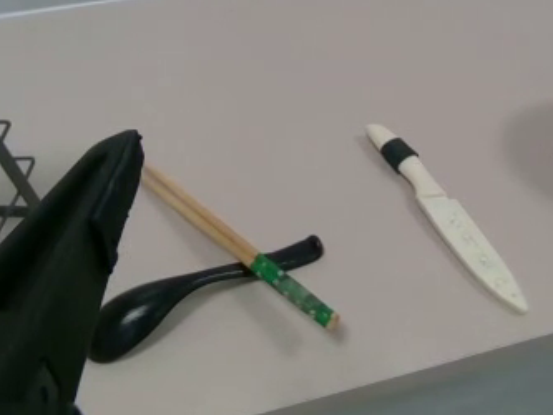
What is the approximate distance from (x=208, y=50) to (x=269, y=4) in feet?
0.441

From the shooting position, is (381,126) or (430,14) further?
(430,14)

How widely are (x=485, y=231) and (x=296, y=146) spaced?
6.86 inches

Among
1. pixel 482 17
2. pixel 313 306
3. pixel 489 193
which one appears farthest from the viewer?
pixel 482 17

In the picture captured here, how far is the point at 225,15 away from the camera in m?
0.674

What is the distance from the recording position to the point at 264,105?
522 millimetres

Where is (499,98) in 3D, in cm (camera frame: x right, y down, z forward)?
(21.3, -10.4, 50.2)

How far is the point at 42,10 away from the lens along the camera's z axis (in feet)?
2.369

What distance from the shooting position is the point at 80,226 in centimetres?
9.5

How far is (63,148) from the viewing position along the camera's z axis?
1.630ft

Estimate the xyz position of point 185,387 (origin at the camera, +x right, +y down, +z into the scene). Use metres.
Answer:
(-0.052, 0.103, 0.322)

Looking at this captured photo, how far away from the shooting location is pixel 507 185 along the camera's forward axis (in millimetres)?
417

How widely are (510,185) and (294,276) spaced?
0.189 metres

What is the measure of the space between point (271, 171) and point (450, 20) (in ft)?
1.106

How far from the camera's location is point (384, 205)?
41.3cm

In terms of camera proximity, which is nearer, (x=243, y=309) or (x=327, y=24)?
(x=243, y=309)

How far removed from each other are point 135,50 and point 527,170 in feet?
1.439

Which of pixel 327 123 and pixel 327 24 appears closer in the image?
pixel 327 123

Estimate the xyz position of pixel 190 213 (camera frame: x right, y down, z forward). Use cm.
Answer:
(-6.3, 0.4, 40.6)

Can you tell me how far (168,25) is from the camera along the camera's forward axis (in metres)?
0.665

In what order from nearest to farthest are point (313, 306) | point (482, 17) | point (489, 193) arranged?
point (313, 306)
point (489, 193)
point (482, 17)

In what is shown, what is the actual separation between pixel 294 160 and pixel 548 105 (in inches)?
9.76

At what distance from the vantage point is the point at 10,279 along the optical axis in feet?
0.283
